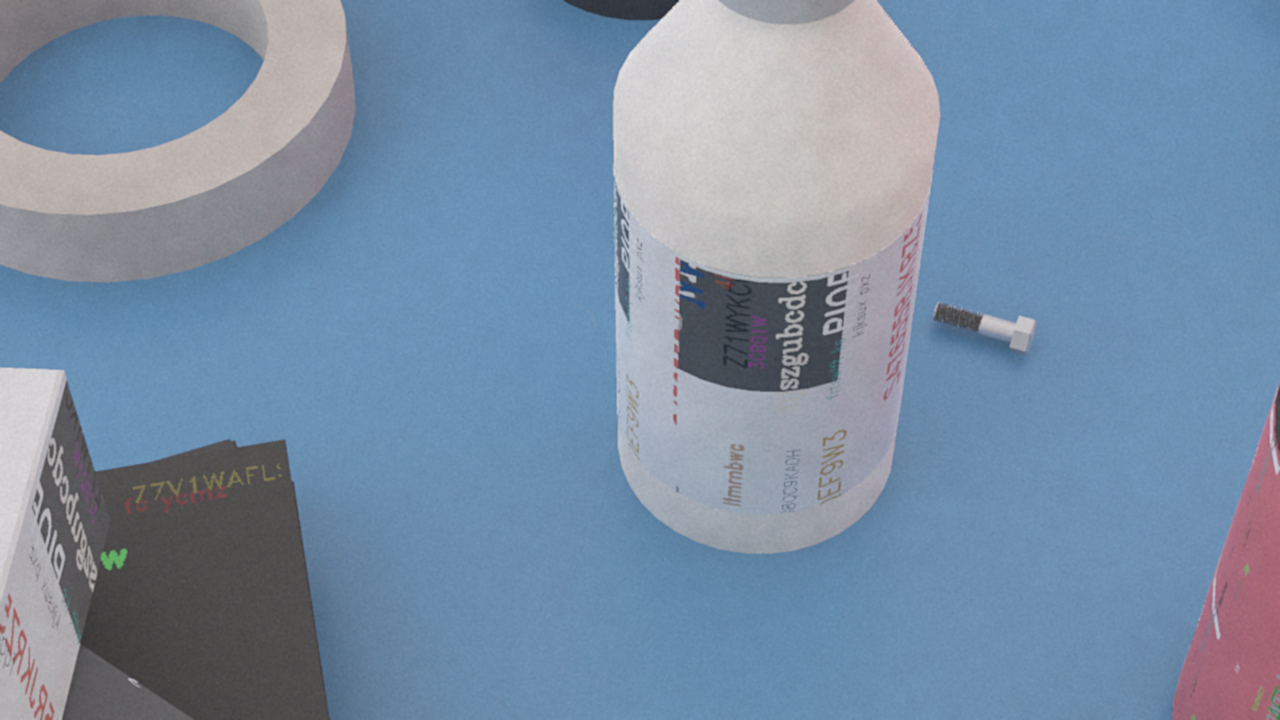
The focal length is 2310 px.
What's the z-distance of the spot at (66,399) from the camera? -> ~41.7cm
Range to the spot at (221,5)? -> ~61.0cm
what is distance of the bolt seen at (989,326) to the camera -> ~54.4cm
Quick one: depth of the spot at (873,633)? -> ~49.7cm
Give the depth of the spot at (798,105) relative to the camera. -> ~42.0cm
